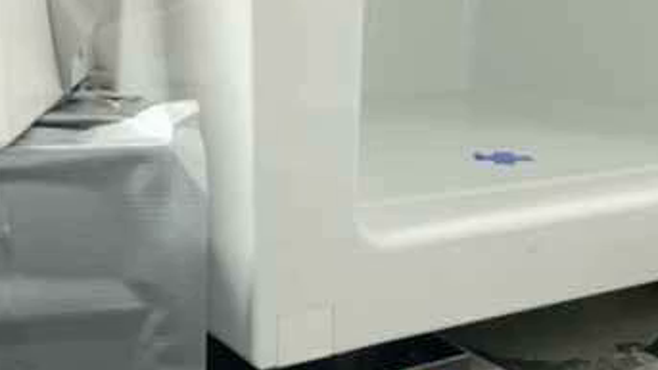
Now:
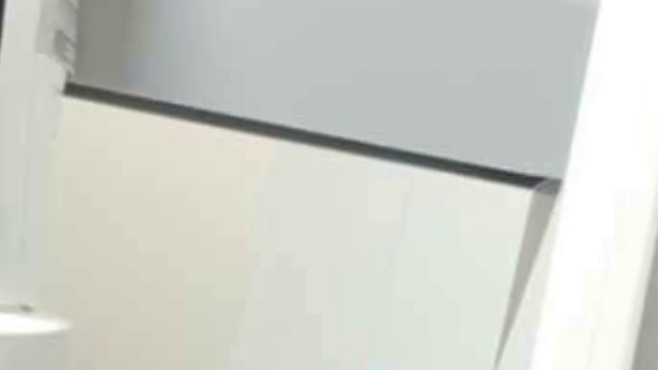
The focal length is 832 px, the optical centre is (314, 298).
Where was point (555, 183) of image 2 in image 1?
out of view
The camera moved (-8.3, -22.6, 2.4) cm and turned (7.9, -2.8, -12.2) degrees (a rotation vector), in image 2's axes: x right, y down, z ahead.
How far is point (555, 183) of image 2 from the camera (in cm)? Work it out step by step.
Match in image 1: out of view, so can't triangulate
Depth ≈ 18.4 cm
